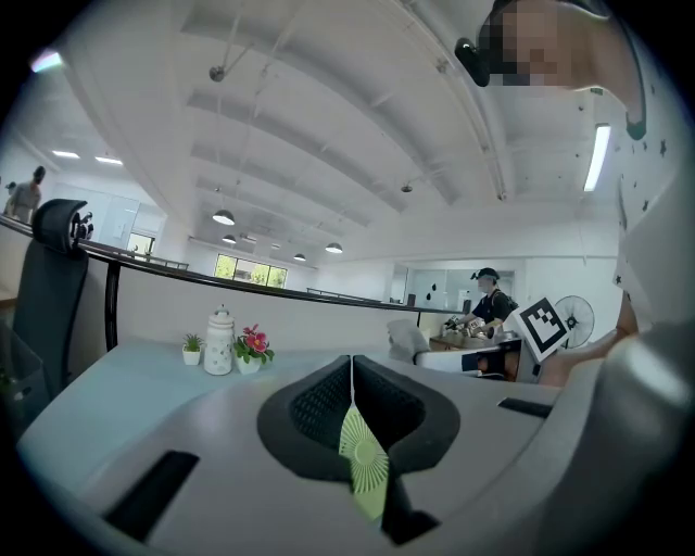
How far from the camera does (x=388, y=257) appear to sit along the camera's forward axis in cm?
477.9

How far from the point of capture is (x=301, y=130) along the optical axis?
235.1cm

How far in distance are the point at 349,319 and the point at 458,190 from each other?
3.973m

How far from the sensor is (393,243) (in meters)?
4.717

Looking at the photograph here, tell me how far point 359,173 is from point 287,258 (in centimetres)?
367.7

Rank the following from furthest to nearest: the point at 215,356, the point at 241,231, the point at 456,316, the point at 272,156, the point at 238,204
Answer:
the point at 241,231 > the point at 238,204 > the point at 272,156 > the point at 456,316 > the point at 215,356

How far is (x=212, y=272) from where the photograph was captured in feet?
14.972

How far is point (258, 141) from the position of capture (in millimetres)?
2420

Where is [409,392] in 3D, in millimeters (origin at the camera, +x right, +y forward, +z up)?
(27, 60, -51)

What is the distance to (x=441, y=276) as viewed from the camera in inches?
186.24

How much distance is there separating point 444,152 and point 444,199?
122.4cm

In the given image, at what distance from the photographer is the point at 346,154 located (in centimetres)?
289.1

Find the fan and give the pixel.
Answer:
(364, 462)

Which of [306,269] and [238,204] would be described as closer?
[238,204]

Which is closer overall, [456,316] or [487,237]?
[456,316]

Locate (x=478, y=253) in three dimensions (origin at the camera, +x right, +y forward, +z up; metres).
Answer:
(2.807, 2.989, 0.481)

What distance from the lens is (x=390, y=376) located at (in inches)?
2.98

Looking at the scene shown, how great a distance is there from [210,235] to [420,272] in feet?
23.709
